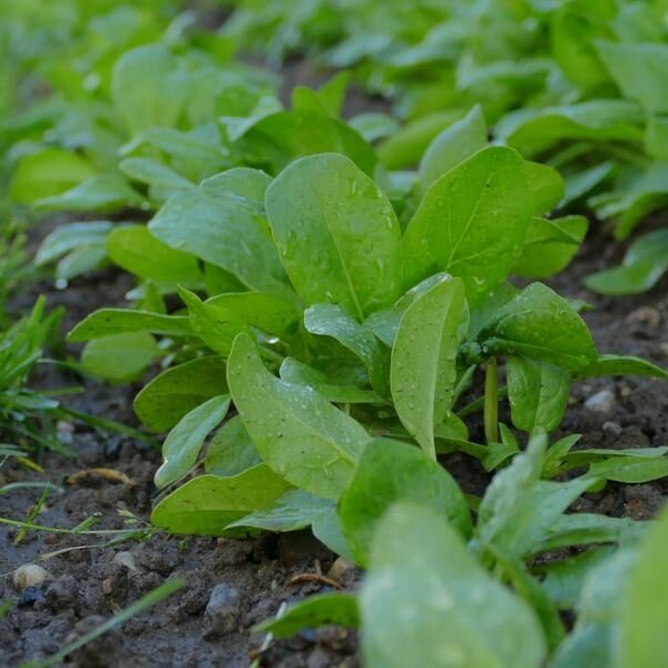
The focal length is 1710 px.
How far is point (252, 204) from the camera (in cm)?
68.0
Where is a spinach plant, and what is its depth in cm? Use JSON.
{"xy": [350, 330], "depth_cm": 62.0}
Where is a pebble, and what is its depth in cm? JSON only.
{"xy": [223, 610], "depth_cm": 59.2}
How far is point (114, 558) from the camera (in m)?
0.634
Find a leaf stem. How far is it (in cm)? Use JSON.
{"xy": [491, 401], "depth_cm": 65.6}
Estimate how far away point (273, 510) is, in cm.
60.4
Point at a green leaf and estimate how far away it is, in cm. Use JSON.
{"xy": [428, 359], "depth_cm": 59.6}
